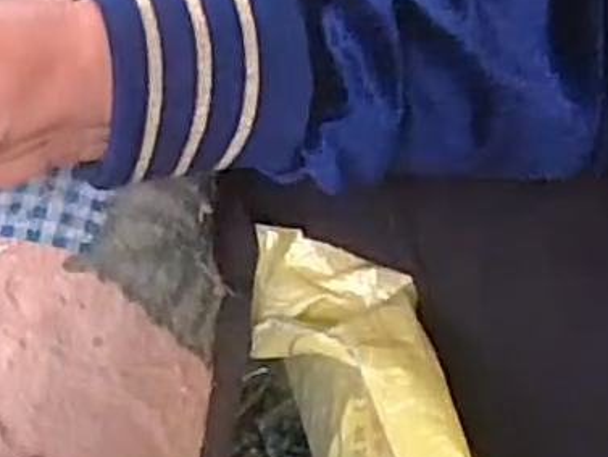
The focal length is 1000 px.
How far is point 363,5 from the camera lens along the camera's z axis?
31.1cm

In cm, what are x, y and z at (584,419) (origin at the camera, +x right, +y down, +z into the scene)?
(11.9, 8.2, 45.2)

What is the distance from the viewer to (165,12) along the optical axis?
0.304 meters

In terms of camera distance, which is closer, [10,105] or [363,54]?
[10,105]

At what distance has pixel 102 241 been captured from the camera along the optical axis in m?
0.369

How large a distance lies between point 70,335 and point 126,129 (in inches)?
3.27

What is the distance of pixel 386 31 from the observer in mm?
314

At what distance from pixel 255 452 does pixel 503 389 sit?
0.523ft

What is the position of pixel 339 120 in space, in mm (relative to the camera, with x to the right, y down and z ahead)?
(10, -33, 315)

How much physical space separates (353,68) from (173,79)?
0.181ft

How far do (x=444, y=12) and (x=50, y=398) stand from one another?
0.180 meters

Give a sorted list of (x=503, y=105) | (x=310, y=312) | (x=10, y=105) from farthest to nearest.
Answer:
(x=310, y=312), (x=503, y=105), (x=10, y=105)

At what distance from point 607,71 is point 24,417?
216 mm

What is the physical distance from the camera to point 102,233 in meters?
0.370

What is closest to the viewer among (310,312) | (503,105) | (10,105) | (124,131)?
(10,105)

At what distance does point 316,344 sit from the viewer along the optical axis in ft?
1.330

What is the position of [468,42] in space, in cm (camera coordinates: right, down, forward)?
(5.1, -5.8, 33.0)

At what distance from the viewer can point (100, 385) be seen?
0.347m

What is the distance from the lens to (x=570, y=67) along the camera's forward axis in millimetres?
334

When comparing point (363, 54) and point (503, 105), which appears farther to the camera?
point (503, 105)

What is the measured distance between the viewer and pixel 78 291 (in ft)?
1.162

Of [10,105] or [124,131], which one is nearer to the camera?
[10,105]
